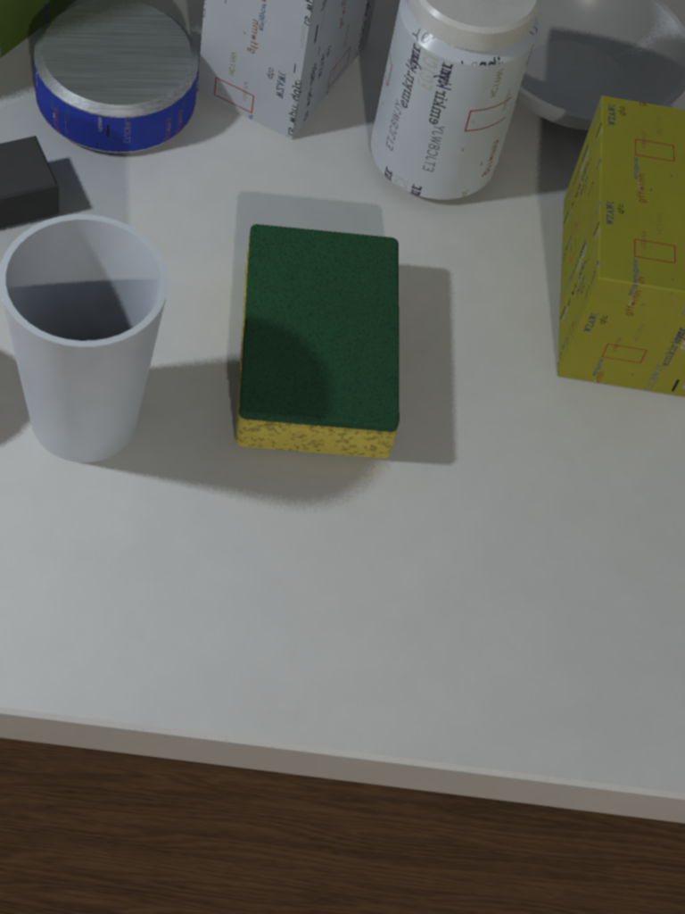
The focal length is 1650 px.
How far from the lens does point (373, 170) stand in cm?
88.1

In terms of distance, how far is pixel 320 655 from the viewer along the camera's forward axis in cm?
72.3

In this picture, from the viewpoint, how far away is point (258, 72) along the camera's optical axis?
2.819ft

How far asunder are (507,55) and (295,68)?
0.116 metres

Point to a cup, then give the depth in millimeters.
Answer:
(83, 302), 742 millimeters

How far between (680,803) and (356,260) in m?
0.298

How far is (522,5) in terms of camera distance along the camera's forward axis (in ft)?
2.577

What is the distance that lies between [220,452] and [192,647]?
0.102m

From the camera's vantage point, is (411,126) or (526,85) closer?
(411,126)

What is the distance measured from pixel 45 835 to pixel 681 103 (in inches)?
30.33

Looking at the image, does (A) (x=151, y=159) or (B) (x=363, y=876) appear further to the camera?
(B) (x=363, y=876)

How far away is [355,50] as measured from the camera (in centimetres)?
91.5

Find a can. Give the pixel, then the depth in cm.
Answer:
(115, 75), 84.6 cm

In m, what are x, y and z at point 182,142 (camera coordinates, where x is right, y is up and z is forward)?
(-0.085, 0.167, 0.874)

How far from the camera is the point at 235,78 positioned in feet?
2.857

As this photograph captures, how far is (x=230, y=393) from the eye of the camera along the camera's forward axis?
31.17 inches

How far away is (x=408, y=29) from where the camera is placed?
79.4 centimetres

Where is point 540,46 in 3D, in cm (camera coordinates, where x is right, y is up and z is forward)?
(11.3, 23.5, 94.4)
